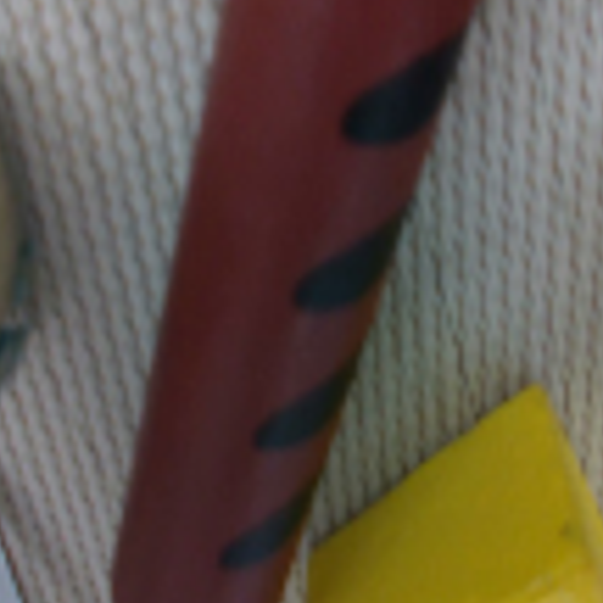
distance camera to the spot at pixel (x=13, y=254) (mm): 66
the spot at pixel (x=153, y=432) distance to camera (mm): 60
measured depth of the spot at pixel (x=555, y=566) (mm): 59
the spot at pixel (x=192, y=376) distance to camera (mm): 55
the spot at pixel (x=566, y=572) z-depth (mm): 59
